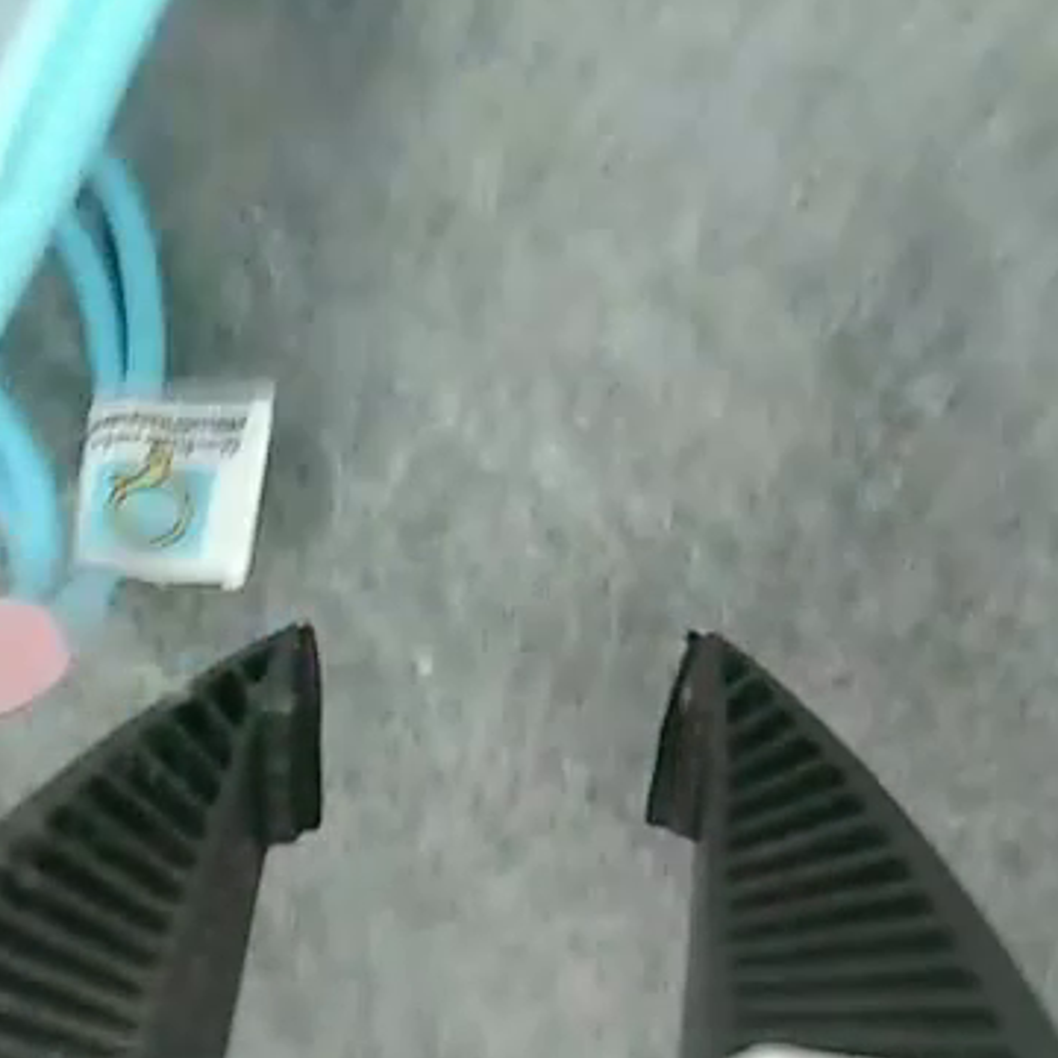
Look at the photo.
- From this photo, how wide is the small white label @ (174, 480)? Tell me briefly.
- The true width of the small white label @ (174, 480) is 29 mm.
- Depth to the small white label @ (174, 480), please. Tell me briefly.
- Measured from the camera, the small white label @ (174, 480) is 215 mm away.
